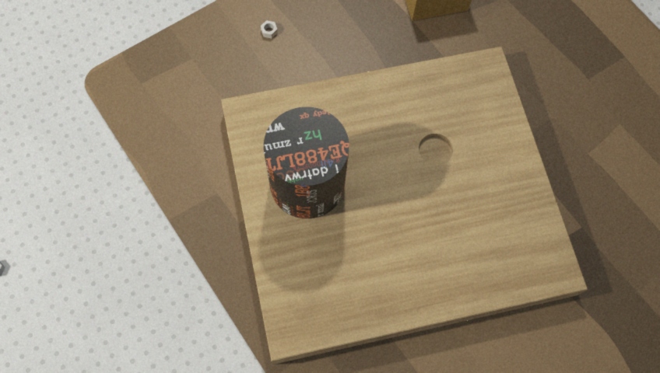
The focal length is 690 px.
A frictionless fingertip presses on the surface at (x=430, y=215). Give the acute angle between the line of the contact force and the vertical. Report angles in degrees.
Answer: 0
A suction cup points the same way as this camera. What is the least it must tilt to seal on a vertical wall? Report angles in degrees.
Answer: 70
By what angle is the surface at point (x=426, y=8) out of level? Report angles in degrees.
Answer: 90
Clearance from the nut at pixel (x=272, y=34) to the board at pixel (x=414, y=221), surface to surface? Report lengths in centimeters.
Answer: 4.6
